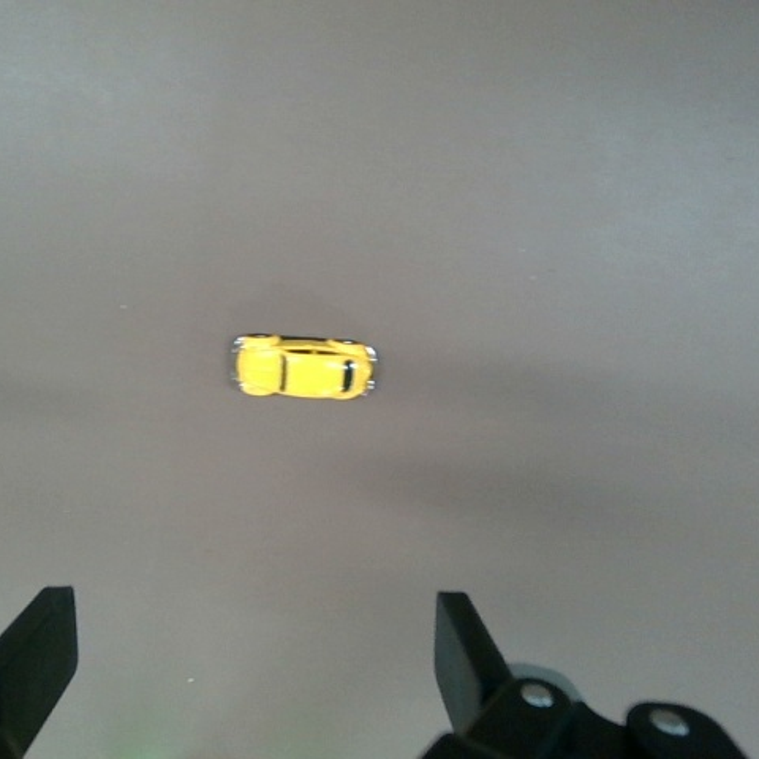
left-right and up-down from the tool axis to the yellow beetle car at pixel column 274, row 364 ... 0.7 cm to the left, 3.7 cm up
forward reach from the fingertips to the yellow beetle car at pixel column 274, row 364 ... 31.1 cm
